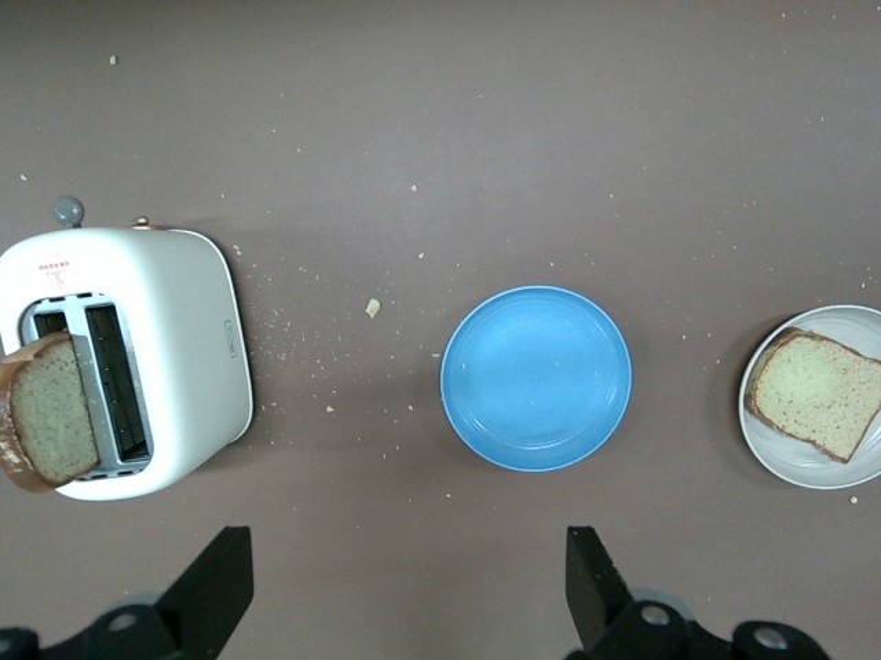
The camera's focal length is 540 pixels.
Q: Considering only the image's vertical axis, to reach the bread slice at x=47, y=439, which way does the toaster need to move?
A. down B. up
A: A
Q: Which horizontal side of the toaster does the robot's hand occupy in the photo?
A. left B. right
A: B
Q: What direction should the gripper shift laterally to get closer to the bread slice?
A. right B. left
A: B
